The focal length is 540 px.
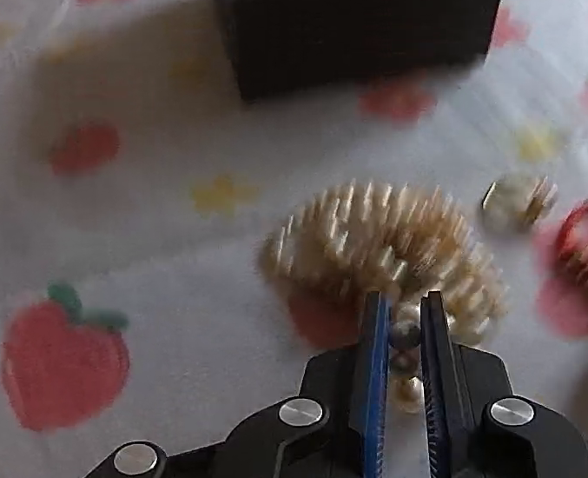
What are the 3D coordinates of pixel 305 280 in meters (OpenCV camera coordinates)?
(0.004, 0.014, 0.175)

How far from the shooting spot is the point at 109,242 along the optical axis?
19.0 centimetres

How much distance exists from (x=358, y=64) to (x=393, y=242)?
104 millimetres

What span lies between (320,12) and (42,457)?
0.632ft

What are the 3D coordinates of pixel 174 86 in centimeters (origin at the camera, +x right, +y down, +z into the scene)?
(-6.0, -7.1, 24.6)

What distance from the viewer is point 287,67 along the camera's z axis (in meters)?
0.223

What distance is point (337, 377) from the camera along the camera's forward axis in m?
0.095

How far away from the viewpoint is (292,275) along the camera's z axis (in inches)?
7.00

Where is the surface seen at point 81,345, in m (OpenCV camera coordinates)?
(-0.071, 0.036, 0.164)

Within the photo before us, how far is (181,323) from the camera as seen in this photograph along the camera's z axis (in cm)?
16.9

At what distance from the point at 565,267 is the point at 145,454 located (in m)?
0.157

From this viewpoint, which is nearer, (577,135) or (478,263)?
(478,263)

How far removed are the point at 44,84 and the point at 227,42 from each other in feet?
0.335

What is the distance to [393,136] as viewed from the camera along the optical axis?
220 mm

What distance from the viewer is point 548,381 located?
149 mm

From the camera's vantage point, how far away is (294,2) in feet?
0.650

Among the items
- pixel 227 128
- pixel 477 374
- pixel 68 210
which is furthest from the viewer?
pixel 227 128

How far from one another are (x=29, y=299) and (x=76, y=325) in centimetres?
2.4

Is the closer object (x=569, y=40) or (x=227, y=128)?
(x=227, y=128)

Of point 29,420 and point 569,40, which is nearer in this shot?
point 29,420

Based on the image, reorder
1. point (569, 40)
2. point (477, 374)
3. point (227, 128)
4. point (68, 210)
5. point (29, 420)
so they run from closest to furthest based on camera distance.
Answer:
1. point (477, 374)
2. point (29, 420)
3. point (68, 210)
4. point (227, 128)
5. point (569, 40)

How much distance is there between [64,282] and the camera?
0.589ft

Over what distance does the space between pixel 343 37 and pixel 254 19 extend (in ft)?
0.137
